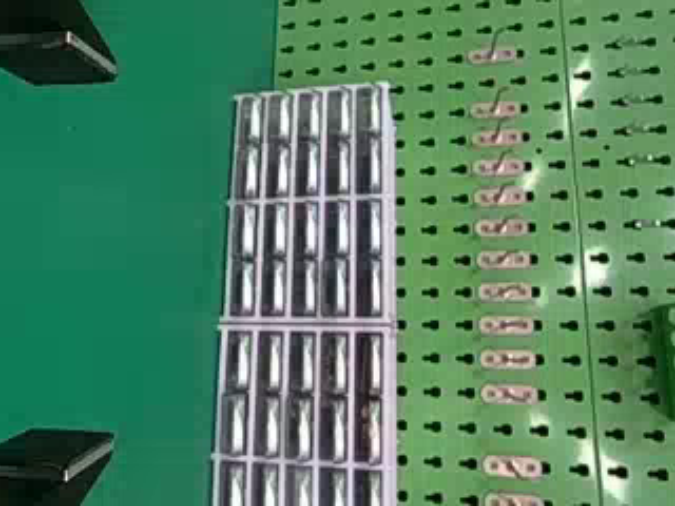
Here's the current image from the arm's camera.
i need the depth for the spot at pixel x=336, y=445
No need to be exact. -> Approximately 53 cm.
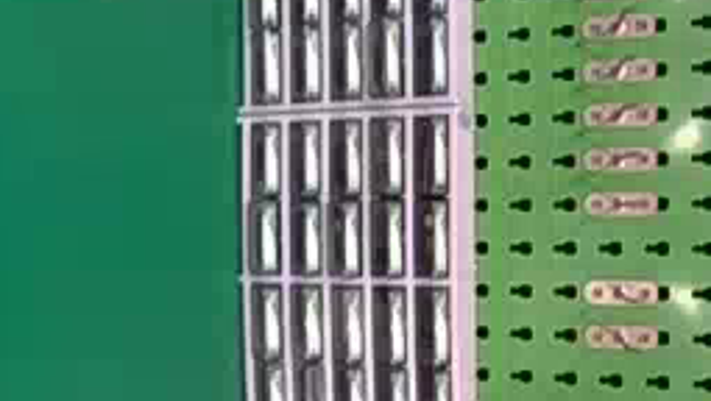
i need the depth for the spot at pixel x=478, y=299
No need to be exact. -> Approximately 70 cm.
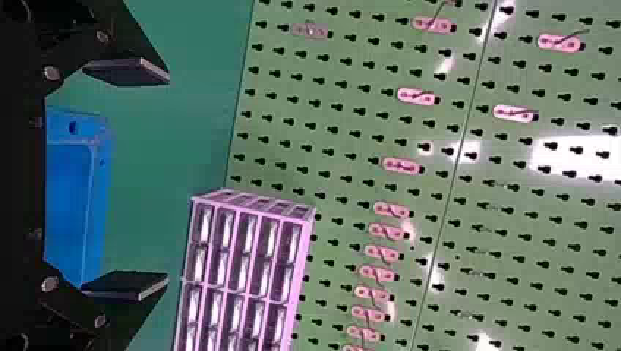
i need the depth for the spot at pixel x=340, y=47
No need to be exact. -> Approximately 68 cm.
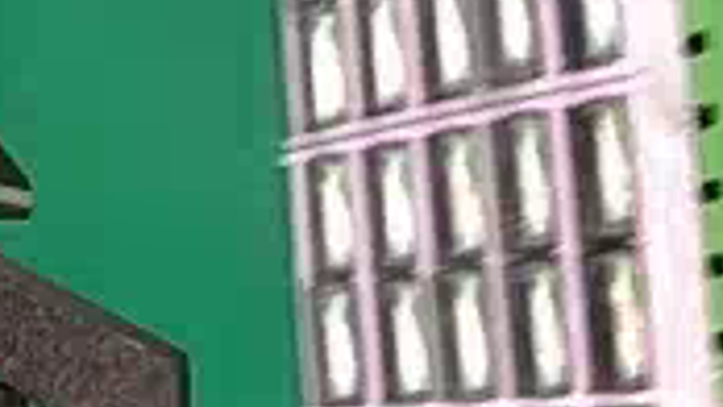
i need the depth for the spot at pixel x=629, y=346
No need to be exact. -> Approximately 45 cm.
